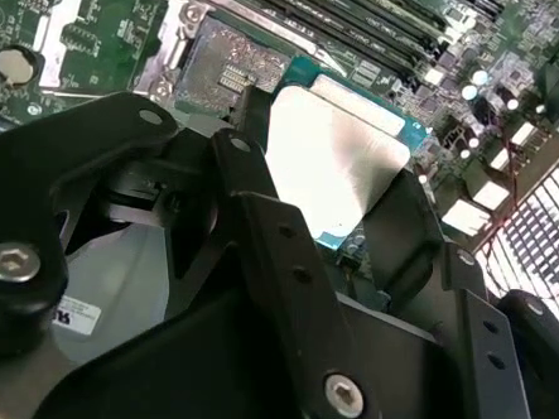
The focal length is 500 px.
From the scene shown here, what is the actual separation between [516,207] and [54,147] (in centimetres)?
25.0

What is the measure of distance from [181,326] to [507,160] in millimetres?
252

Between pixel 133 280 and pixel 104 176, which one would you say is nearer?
pixel 104 176

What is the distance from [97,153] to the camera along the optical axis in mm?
87

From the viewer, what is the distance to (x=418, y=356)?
0.085m

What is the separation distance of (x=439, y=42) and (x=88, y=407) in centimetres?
24.5

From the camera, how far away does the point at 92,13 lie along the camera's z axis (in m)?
0.260

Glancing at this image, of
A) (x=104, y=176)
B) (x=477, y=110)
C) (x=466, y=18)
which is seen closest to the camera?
(x=104, y=176)

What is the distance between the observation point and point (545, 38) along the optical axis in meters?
0.251

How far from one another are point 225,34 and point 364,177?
147 mm

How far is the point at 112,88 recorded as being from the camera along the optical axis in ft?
0.929

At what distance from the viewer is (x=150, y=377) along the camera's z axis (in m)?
0.062

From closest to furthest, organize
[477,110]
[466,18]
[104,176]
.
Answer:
1. [104,176]
2. [466,18]
3. [477,110]

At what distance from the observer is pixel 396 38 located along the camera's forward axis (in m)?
0.255

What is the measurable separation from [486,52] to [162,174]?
218mm

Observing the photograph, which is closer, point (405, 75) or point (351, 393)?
point (351, 393)

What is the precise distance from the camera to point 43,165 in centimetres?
7.9

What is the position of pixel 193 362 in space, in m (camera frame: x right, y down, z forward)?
(-0.011, 0.020, 0.066)

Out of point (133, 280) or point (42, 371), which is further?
point (133, 280)

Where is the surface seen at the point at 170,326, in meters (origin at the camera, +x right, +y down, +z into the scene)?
(-0.015, 0.016, 0.070)

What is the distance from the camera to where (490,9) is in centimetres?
23.7

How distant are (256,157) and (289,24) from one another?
0.171 meters

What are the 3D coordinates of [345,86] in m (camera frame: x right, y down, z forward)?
(0.018, -0.034, 0.135)
